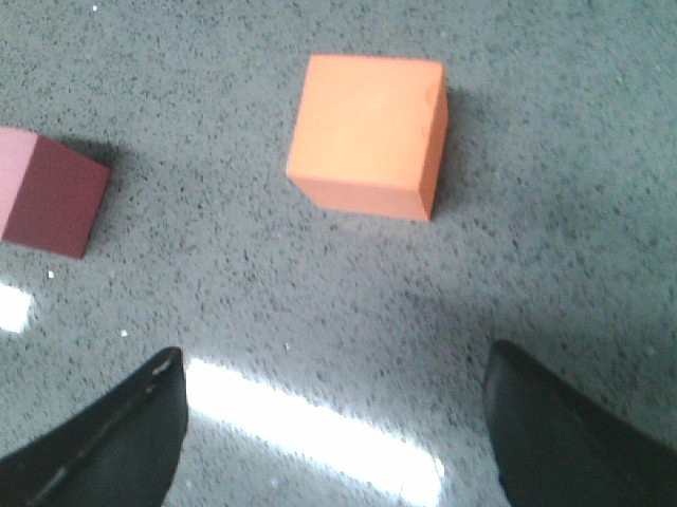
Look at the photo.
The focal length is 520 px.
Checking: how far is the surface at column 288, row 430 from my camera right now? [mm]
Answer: Roughly 271mm.
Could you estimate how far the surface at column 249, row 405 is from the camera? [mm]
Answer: Roughly 278mm.
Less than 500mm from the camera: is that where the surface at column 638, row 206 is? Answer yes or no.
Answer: Yes.
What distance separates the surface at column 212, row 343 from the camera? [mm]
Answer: Roughly 289mm.
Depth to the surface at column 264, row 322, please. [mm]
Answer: Roughly 285mm.
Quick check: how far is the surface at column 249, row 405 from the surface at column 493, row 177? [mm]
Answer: Roughly 176mm.
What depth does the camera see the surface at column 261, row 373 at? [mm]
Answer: Roughly 280mm.
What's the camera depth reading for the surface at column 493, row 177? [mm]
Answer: Roughly 273mm.
